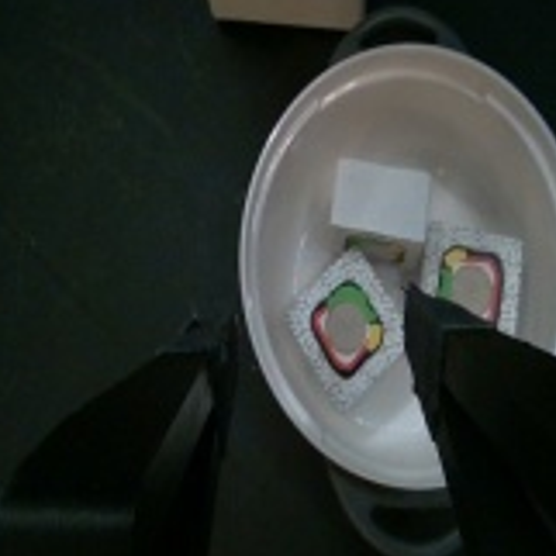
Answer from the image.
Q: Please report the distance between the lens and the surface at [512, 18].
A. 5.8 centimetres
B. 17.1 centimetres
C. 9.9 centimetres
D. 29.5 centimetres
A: D
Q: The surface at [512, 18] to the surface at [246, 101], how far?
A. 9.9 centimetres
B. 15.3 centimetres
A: B
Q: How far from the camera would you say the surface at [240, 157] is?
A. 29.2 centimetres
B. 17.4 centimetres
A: A
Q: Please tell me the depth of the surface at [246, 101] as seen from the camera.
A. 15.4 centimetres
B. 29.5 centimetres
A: B
